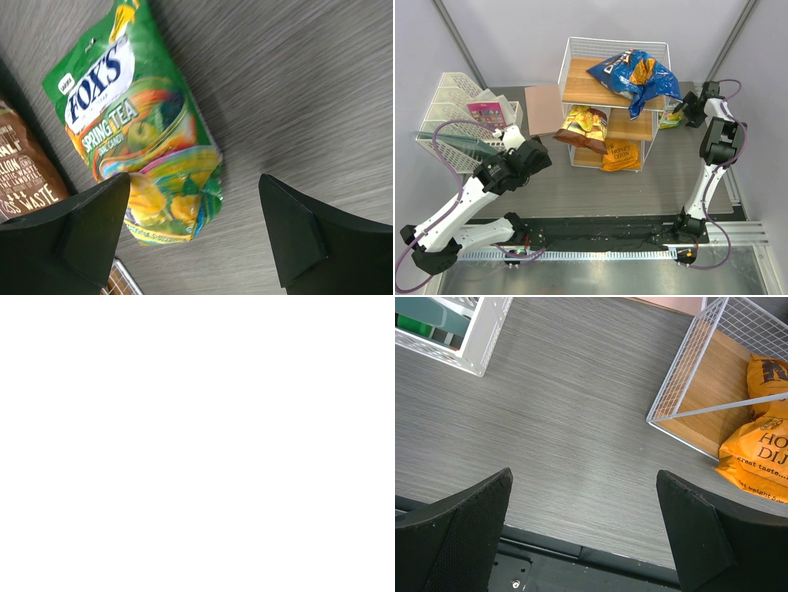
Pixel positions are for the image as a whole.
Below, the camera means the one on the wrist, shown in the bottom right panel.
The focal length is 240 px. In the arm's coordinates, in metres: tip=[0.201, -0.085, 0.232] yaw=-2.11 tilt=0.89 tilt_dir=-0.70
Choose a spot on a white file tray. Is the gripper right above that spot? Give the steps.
White file tray: at (463, 333)
Where the gripper would land: (558, 458)
Error right in the image: about -0.114 m
Error up in the image: about 0.144 m
Image right, in the arm's axes = (cos(yaw), sin(yaw)) = (cos(-2.11), sin(-2.11)) = (-0.513, -0.858)
Image up, in the arm's axes = (-sin(yaw), cos(yaw)) = (0.858, -0.513)
Move = error right * image right + error up * image up = -0.114 * (-0.513, -0.858) + 0.144 * (0.858, -0.513) = (0.182, 0.024) m
New position = tip + move = (0.201, -0.085) + (0.182, 0.024) = (0.383, -0.061) m
Distance to move = sqrt(0.182^2 + 0.024^2) = 0.184 m
Lined up (within 0.02 m)? 0.184 >= 0.02, so no
